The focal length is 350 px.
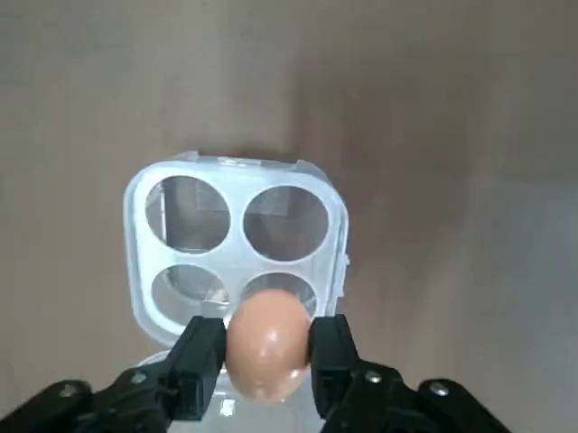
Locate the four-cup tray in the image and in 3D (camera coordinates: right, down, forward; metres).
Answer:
(236, 253), at (-0.028, 0.016, 0.175)

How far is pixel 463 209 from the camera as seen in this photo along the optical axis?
19.6cm

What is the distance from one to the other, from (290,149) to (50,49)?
126 mm

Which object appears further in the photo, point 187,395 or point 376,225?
point 376,225

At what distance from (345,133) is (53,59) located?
0.488ft

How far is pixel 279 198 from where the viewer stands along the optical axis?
0.192 metres

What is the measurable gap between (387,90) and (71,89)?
15.9cm

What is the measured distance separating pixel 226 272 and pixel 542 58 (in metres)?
0.189

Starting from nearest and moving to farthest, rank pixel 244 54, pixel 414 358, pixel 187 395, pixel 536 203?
1. pixel 187 395
2. pixel 244 54
3. pixel 536 203
4. pixel 414 358

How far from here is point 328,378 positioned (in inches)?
4.01

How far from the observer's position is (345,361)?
0.105 metres

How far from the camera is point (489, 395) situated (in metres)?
0.242

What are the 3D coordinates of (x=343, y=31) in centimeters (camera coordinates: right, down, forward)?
(2.5, -9.0, 16.5)

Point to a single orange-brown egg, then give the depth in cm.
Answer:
(267, 342), 12.2 cm

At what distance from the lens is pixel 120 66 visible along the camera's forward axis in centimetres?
17.0

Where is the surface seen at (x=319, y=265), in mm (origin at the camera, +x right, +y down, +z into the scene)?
(14, 23, 177)

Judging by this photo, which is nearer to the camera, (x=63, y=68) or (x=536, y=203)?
(x=63, y=68)

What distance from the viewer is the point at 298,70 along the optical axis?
0.562 feet

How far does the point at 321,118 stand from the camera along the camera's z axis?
0.179 meters
